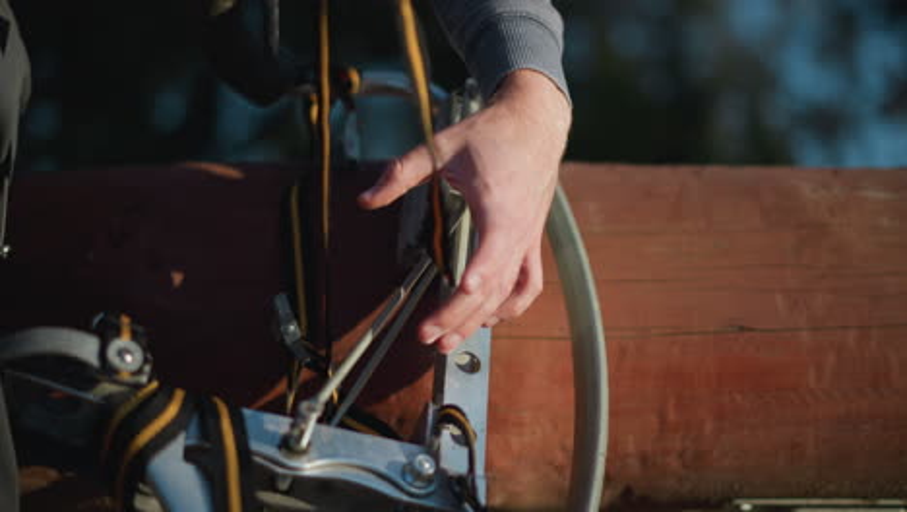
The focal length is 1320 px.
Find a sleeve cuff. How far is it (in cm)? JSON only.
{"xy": [516, 53], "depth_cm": 85.7}
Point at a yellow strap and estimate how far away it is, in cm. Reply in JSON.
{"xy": [299, 295], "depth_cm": 90.2}
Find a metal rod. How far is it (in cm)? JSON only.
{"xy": [351, 361], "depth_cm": 82.1}
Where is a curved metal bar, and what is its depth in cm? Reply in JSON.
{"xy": [394, 86], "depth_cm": 103.8}
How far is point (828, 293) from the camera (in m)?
0.988
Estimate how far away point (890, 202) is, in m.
1.053
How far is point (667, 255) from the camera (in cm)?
100.0
